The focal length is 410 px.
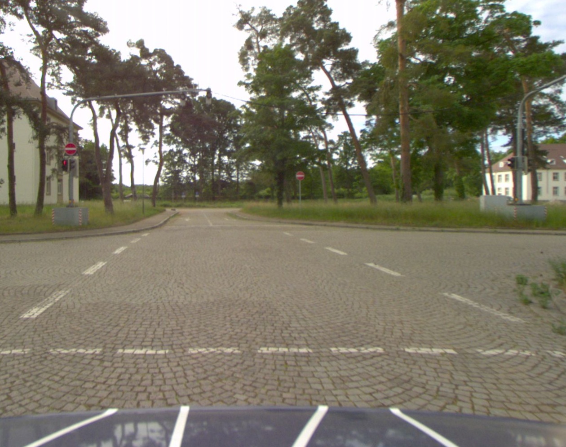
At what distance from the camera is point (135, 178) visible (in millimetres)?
52316

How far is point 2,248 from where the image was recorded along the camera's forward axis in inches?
478

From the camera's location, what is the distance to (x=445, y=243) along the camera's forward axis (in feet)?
55.6

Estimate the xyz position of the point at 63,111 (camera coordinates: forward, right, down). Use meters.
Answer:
(50.24, -30.12, -15.41)

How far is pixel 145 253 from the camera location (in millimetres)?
11474

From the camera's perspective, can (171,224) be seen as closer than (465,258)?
No

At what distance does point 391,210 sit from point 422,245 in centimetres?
1026

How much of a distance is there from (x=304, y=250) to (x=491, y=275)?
5.13 meters

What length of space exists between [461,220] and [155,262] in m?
18.4

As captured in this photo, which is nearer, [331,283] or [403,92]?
[331,283]

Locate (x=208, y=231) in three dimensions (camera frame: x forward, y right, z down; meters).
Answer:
(20.18, -3.84, 0.38)

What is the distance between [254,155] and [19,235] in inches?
881

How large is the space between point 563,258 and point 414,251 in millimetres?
3516

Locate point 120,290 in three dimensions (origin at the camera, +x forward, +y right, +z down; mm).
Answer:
(6932, -2929, 1215)

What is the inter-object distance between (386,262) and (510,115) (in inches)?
2138

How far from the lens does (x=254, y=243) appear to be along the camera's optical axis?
15.1 m

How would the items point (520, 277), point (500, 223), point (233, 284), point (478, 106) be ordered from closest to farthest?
point (233, 284) → point (520, 277) → point (500, 223) → point (478, 106)

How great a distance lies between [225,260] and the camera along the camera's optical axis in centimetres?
1073

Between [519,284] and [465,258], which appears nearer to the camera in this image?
[519,284]

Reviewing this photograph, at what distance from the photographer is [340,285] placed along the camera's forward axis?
8370mm

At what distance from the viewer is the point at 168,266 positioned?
375 inches

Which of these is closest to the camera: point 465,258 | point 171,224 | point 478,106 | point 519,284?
point 519,284

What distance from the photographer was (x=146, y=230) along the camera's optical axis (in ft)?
66.0
